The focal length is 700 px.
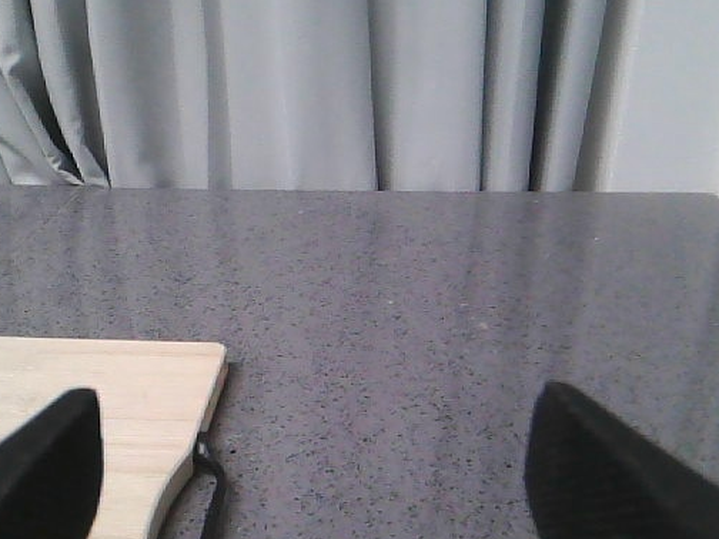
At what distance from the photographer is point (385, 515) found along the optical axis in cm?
35.1

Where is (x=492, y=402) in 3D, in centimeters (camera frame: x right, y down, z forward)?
(8.0, 8.0, 43.1)

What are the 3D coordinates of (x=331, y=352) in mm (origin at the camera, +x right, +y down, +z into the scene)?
(-19, 56, 475)

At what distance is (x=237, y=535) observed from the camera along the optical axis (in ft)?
1.105

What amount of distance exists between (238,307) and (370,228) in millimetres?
181

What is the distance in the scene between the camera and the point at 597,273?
23.09 inches

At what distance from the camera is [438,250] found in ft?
2.041

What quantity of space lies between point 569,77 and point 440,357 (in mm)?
366

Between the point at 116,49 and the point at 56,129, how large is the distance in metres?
0.115

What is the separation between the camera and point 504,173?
74.1 cm

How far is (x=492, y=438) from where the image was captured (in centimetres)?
40.2

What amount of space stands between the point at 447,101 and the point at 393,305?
270mm

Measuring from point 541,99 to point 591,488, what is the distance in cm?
67.7

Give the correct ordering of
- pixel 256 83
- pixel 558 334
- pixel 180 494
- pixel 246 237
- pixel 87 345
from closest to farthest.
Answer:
pixel 180 494
pixel 87 345
pixel 558 334
pixel 246 237
pixel 256 83

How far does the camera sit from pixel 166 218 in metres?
0.676

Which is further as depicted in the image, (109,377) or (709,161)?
(709,161)

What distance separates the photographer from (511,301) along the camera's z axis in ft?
1.781

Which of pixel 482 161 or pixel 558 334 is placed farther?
pixel 482 161

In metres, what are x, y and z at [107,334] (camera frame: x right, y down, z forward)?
(-0.179, 0.046, 0.491)

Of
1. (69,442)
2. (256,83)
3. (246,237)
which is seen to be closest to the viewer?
(69,442)

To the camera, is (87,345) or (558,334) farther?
(558,334)

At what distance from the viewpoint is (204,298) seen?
0.540 metres

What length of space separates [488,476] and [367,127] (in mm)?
442
